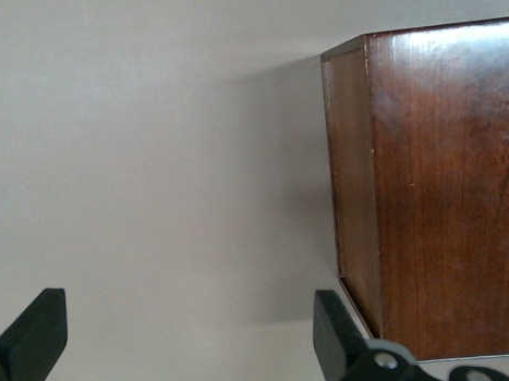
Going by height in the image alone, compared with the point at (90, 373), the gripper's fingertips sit higher.
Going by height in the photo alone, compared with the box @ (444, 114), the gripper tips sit lower.
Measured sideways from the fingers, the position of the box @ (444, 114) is 0.230m to the right.
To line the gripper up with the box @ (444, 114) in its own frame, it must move 0.077m up.
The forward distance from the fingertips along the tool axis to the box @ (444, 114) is 0.250m.
